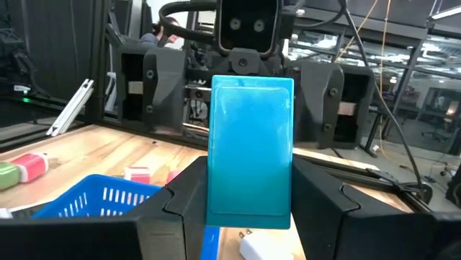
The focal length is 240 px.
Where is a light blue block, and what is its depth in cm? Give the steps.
Position in the image: (250, 141)
Edges: (247, 226), (252, 76)
Size in the image = √((252 − 247)² + (226 − 76)²) = 150 px
Real size ≈ 6.0 cm
Distance from the camera = focal length × real size ÷ size in the image = 240 × 6.0 ÷ 150 = 9.6 cm
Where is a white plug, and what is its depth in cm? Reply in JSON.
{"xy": [260, 246], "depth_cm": 25.2}
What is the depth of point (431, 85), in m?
4.018
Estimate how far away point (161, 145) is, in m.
0.528
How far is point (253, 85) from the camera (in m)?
0.095
